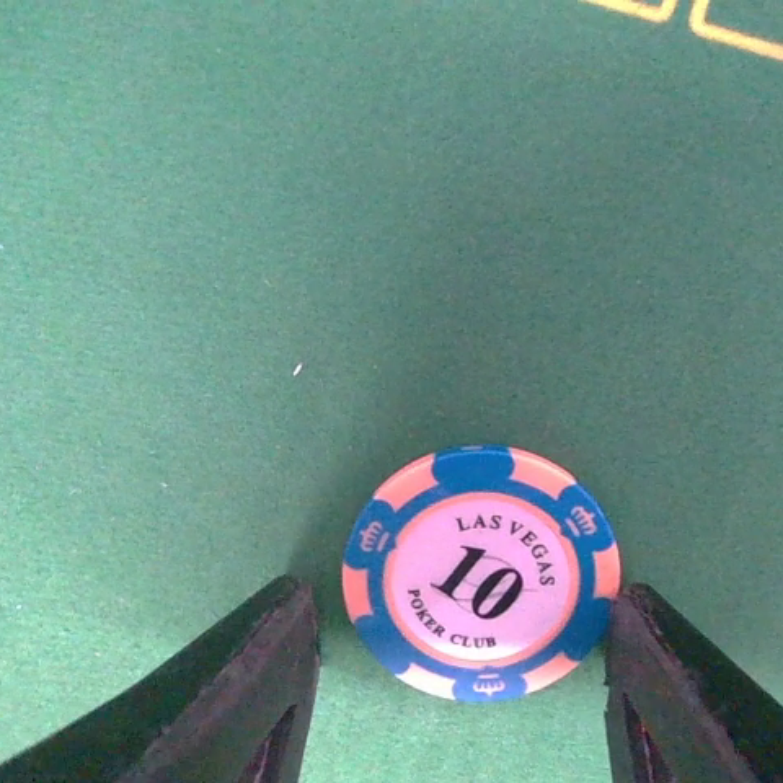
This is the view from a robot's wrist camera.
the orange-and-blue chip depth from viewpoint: 9 cm
